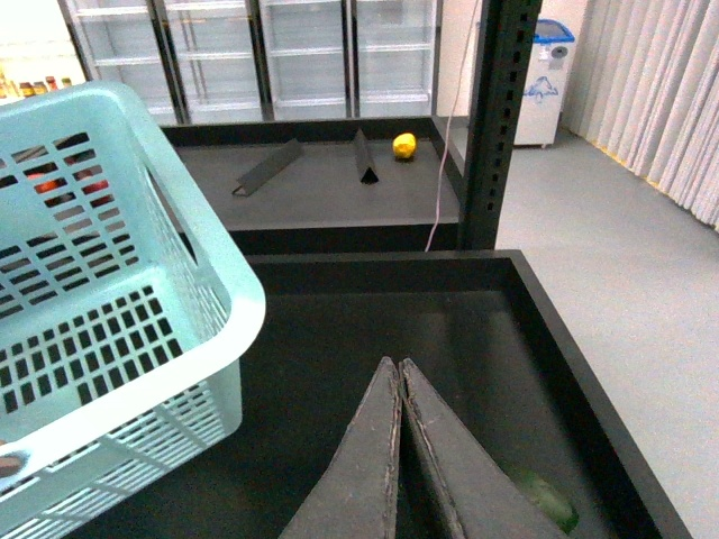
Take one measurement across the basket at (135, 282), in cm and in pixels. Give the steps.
Real span ≈ 30.0 cm
Opposite edges: (133, 91), (133, 493)
Span in the image = 493 - 91 = 402 px
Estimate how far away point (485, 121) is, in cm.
66.5
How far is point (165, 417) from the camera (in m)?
0.246
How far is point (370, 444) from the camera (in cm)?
7.1
